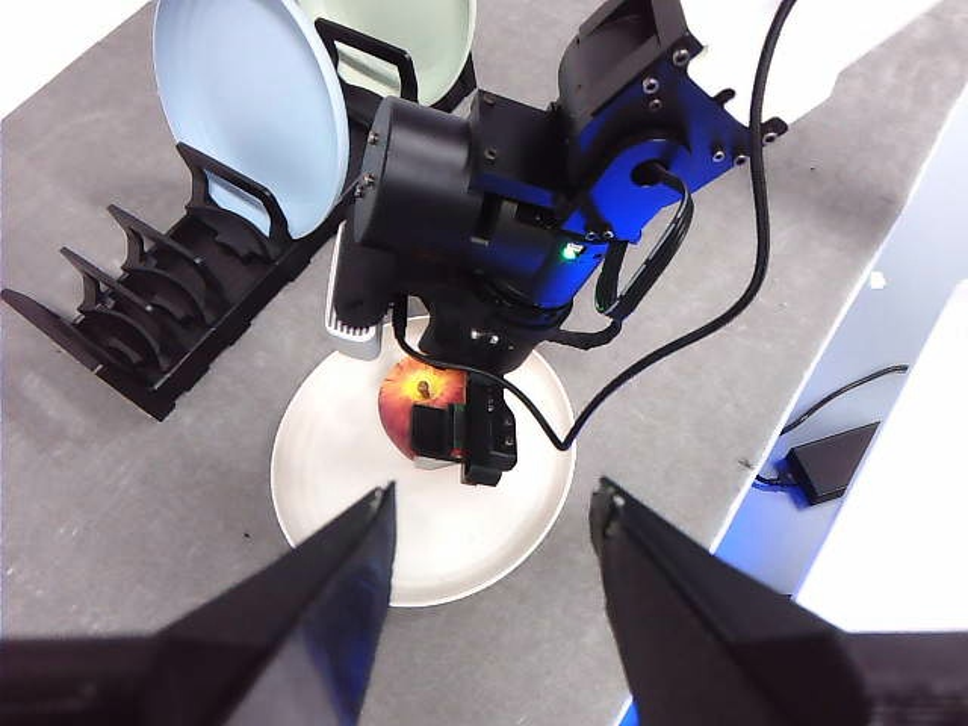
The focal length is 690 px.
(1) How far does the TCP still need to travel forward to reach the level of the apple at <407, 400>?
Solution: 24.3 centimetres
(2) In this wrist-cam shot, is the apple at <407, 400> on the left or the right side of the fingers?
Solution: left
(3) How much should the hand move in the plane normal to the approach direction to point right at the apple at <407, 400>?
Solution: left: 5.0 centimetres / down: 8.4 centimetres
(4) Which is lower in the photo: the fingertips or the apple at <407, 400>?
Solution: the fingertips
